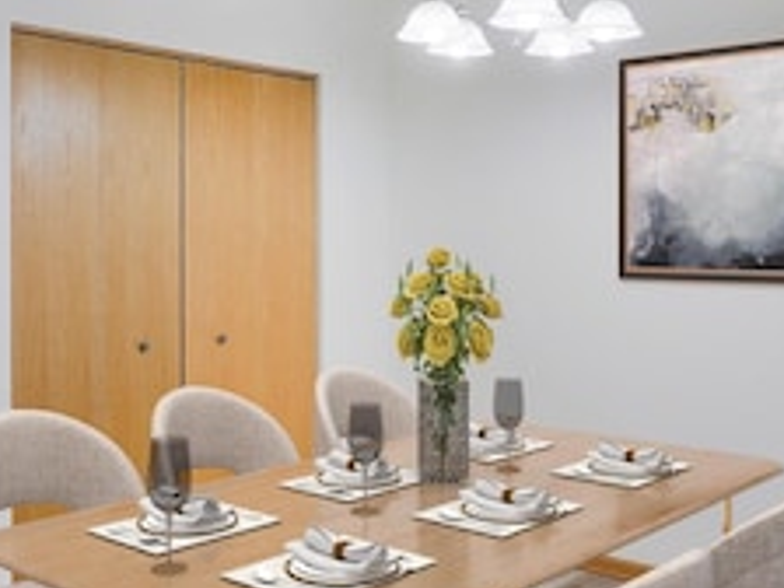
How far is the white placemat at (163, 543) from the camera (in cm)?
215.7
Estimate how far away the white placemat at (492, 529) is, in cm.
222.9
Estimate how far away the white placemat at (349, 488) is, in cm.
249.6
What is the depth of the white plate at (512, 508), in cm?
223.0
